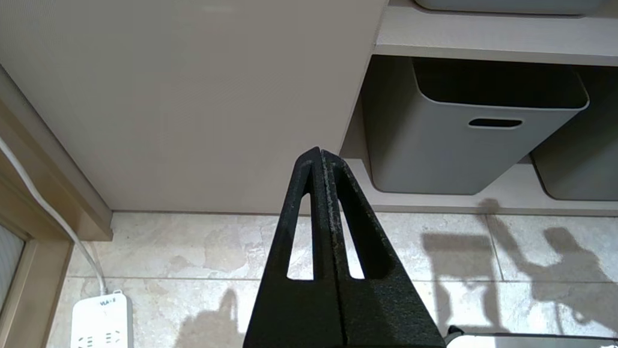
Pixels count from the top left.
From the lens, the power strip at <101, 342> is about sixty-five centimetres away.
From the lens, pixel <179, 74> is about forty-five centimetres away.
From the lens, pixel <130, 161> is about sixty-one centimetres away.
From the lens, pixel <215, 243> is about seventy-eight centimetres away.
From the lens, pixel <486, 192> is about eighty-seven centimetres away.
From the lens, pixel <578, 180> is about eighty centimetres away.
From the viewpoint of this photo, pixel <188, 62> is forty-three centimetres away.
